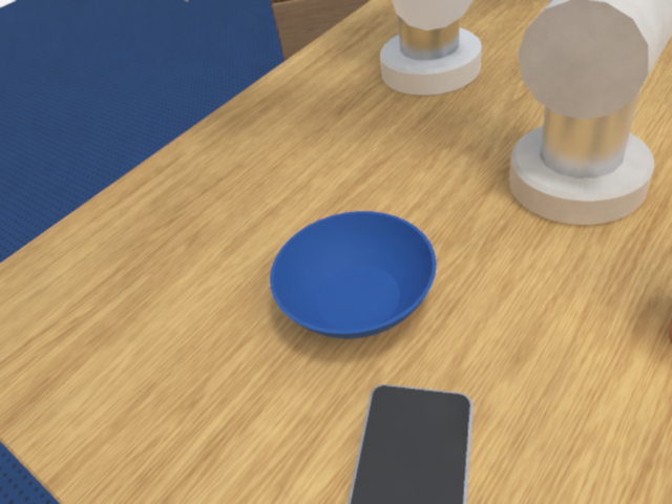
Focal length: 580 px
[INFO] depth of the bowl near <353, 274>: 50.2 cm
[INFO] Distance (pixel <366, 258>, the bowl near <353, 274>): 1.9 cm
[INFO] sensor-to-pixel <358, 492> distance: 36.2 cm
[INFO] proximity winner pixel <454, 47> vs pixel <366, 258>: pixel <366, 258>
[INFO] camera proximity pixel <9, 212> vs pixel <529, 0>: pixel <529, 0>
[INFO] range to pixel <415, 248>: 47.8 cm
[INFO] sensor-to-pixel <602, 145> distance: 47.3 cm
